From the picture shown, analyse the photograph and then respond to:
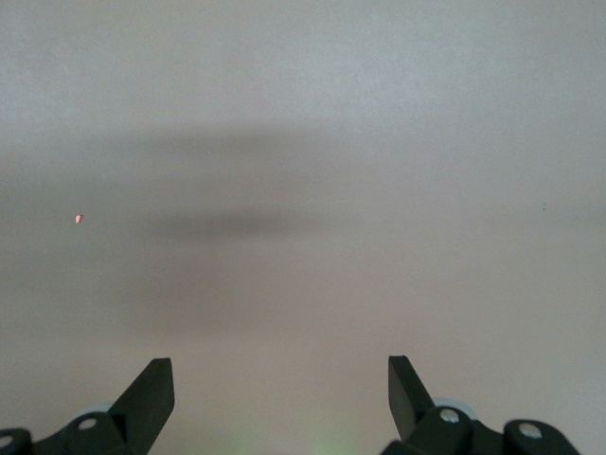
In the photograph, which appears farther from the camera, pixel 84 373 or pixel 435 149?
pixel 84 373

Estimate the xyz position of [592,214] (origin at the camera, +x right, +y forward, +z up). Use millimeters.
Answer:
(402, 509, 20)

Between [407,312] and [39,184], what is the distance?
56.1cm

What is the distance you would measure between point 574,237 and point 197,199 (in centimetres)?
53.7

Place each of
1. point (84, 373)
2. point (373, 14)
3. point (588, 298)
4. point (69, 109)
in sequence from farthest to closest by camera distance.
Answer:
1. point (84, 373)
2. point (588, 298)
3. point (69, 109)
4. point (373, 14)

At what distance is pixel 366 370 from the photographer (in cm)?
59.9

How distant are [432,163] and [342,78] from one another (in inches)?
6.39

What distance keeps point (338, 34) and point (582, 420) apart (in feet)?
2.44

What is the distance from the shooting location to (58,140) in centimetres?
48.1

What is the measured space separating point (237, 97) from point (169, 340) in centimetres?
38.8

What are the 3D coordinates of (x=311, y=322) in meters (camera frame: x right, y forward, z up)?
(0.009, 0.570, -0.146)

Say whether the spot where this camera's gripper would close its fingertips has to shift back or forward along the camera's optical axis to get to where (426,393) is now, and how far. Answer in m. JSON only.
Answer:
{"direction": "back", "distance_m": 0.045}

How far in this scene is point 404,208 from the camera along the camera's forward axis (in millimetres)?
508

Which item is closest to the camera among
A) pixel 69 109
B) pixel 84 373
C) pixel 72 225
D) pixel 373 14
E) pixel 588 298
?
pixel 373 14

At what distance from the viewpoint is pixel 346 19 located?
43.3 cm

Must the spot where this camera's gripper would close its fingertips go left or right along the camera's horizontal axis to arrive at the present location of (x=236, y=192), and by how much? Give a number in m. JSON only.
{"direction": "left", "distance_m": 0.084}

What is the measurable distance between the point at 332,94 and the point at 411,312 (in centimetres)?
34.0

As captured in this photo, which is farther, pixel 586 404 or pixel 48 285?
pixel 586 404

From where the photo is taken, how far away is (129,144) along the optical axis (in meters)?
0.48

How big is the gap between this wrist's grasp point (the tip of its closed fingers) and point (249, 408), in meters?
0.53

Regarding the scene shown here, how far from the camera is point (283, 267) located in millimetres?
539

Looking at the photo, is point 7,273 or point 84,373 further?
point 84,373

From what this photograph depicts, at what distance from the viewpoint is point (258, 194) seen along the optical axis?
1.652 feet

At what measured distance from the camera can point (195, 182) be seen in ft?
1.64

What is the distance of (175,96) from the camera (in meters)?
0.46

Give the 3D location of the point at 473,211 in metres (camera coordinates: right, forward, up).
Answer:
(0.235, 0.509, 0.024)

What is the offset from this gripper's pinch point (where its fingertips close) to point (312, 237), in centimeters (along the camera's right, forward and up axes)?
(2.2, 35.9, 4.8)
